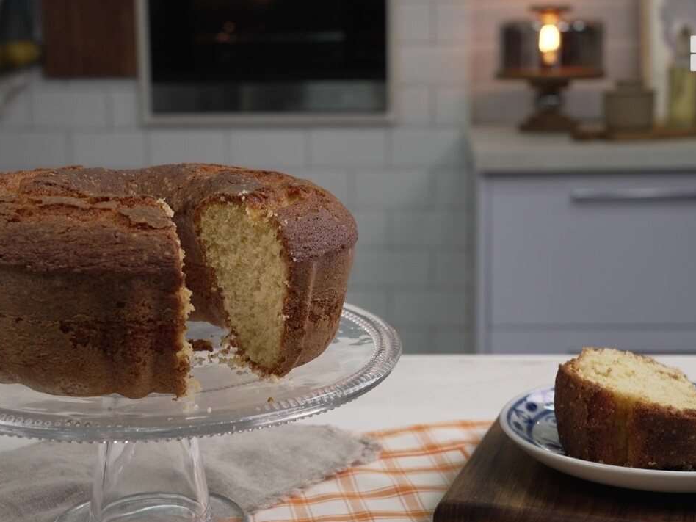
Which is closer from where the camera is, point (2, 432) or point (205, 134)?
point (2, 432)

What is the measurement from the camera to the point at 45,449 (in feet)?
3.50

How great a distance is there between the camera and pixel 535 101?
2852 mm

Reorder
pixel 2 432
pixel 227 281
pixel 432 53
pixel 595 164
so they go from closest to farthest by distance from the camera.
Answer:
pixel 2 432 → pixel 227 281 → pixel 595 164 → pixel 432 53

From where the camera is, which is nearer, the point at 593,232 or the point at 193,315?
the point at 193,315

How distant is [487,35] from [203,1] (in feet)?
2.76

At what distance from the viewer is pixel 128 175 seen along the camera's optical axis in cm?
107

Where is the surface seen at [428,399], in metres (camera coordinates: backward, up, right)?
(-1.23, -0.17, 0.10)

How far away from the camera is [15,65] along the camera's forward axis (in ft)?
9.41

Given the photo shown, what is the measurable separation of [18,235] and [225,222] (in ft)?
0.67

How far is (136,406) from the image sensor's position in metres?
0.87

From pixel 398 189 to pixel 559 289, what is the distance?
687 millimetres

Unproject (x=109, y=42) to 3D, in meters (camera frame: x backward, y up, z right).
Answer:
(-2.90, 0.63, -0.69)

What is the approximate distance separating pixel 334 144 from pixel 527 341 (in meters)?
0.84

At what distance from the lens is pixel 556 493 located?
2.88ft

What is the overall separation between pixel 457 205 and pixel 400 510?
6.83ft

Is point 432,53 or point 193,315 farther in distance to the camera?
point 432,53

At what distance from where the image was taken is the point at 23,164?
2.97 meters

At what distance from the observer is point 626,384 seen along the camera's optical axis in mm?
963

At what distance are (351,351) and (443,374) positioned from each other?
1.14 feet

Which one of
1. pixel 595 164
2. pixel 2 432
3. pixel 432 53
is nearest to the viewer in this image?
pixel 2 432

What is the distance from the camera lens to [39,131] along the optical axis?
2.96 m

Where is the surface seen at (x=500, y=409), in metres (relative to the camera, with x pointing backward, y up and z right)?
(-1.19, -0.17, 0.18)
